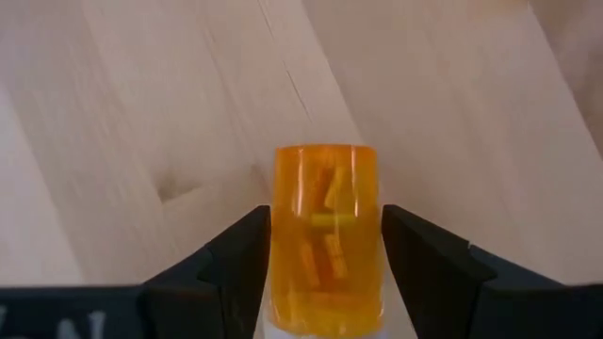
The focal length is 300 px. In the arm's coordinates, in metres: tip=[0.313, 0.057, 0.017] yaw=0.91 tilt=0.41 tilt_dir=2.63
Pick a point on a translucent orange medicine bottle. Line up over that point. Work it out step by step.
Translucent orange medicine bottle: at (325, 252)
Going straight down, the gripper lands at: (329, 221)
Error right in the picture ≈ -0.001 m
Error up in the picture ≈ -0.008 m
Picture right, in the arm's axes = (cos(yaw), sin(yaw)) = (cos(0.91), sin(0.91)) = (0.614, 0.790)
Picture up, in the arm's axes = (-sin(yaw), cos(yaw)) = (-0.790, 0.614)
Move = error right · picture right + error up · picture up = -0.001 · (0.614, 0.790) + (-0.008) · (-0.790, 0.614) = (0.006, -0.006) m
Target = tip + move = (0.313, 0.057) + (0.006, -0.006) = (0.319, 0.051) m
Length of the move = √(0.006² + (-0.006)²) = 0.008 m
Lined up before the move (within 0.02 m)? 0.008 < 0.02, so yes
